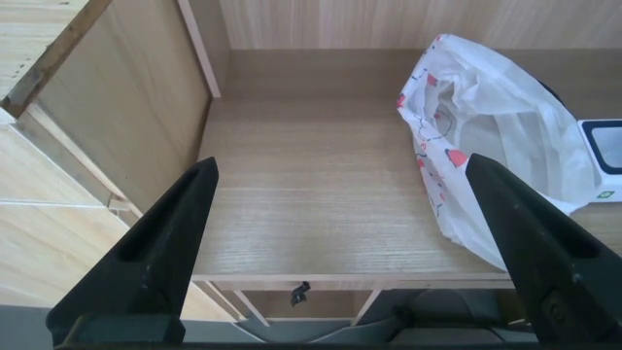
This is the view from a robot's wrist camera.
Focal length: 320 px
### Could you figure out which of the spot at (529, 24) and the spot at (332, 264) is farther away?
The spot at (529, 24).

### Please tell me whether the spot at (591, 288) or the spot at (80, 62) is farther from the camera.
The spot at (80, 62).

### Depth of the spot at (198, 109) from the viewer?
21.6 inches.

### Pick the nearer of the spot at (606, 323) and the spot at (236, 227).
The spot at (606, 323).

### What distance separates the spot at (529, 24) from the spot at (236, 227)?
26.1 inches.

